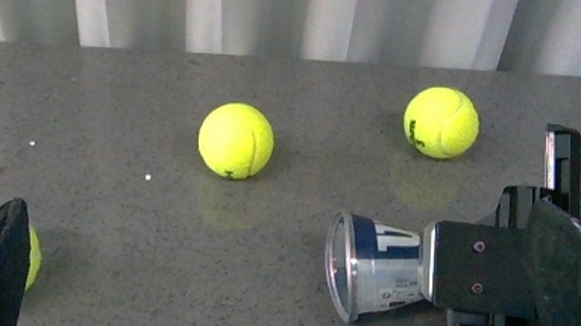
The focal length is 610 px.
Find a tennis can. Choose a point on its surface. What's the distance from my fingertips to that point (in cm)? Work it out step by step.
Where the fingertips would meet: pixel (269, 226), depth ~ 10.2 cm
Tennis can: pixel (378, 264), depth ~ 38.4 cm
Forward = object depth - fingertip depth = 38.4 - 10.2 = 28.2 cm
Right of the fingertips ~ 9.4 cm
Down from the fingertips ~ 8.4 cm
Distance = sqrt(forward**2 + right**2 + down**2) = sqrt(28.2**2 + 9.4**2 + 8.4**2) = 30.9 cm
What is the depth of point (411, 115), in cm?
59.2
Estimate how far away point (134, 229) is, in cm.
49.0
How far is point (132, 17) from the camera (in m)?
0.743
